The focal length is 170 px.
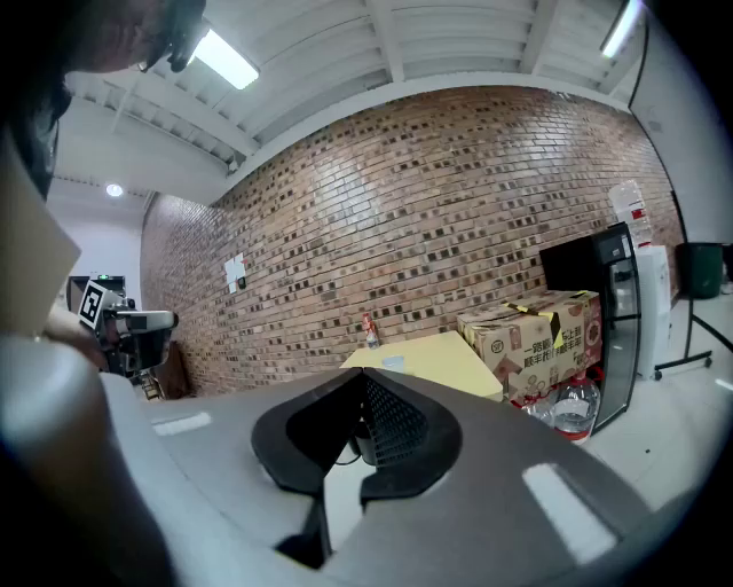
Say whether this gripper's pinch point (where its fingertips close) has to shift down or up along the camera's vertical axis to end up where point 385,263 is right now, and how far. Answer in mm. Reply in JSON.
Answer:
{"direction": "up", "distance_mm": 193}

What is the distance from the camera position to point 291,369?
1148mm

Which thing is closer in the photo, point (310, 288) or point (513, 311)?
point (513, 311)

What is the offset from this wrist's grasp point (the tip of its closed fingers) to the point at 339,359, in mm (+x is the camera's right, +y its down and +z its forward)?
(-167, 402, 938)

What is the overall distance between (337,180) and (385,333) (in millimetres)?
1010

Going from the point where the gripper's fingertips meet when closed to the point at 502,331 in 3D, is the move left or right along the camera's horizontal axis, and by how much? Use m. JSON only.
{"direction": "right", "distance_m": 0.450}

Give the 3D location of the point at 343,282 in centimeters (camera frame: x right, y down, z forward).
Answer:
(-14.3, -3.3, 102.3)

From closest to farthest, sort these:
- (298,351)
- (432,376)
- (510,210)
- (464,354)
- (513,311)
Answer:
1. (432,376)
2. (464,354)
3. (513,311)
4. (510,210)
5. (298,351)

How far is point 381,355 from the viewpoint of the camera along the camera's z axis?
0.793m

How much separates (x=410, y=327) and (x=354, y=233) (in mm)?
633

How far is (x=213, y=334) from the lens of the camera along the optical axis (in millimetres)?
1422

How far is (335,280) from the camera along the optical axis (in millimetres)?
1037

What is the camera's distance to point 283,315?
114.8 cm

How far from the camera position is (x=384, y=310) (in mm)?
965

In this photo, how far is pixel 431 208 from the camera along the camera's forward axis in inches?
34.58

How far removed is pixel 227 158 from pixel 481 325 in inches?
98.48

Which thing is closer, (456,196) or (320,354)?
(456,196)

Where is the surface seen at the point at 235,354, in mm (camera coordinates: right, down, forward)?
(-1233, 626, 1326)

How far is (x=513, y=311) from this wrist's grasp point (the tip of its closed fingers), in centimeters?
83.8

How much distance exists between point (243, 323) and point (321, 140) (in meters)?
1.606

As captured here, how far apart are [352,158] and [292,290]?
0.977 metres

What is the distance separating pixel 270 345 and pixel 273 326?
6.50 inches

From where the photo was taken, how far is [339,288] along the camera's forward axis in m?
1.030

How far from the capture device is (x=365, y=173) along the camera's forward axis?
3.170ft

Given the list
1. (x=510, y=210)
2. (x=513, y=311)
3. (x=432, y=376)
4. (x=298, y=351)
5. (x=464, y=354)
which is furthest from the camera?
(x=298, y=351)

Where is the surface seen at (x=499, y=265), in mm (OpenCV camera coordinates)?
(719, -122, 793)

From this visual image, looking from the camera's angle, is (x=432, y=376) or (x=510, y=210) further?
(x=510, y=210)
